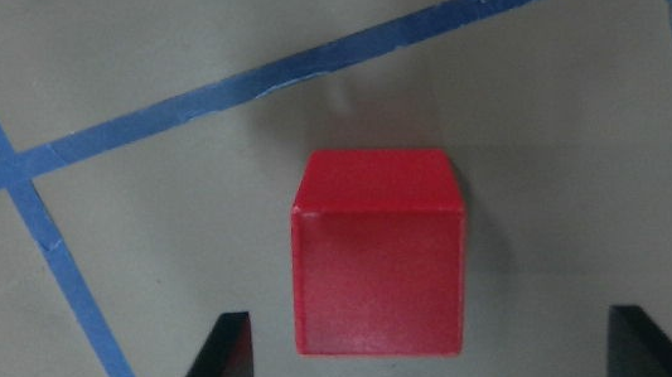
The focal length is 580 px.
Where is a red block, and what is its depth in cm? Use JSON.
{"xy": [378, 213], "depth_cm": 16.1}
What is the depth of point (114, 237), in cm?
21.5
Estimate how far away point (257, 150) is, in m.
0.207
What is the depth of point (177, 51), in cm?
19.7
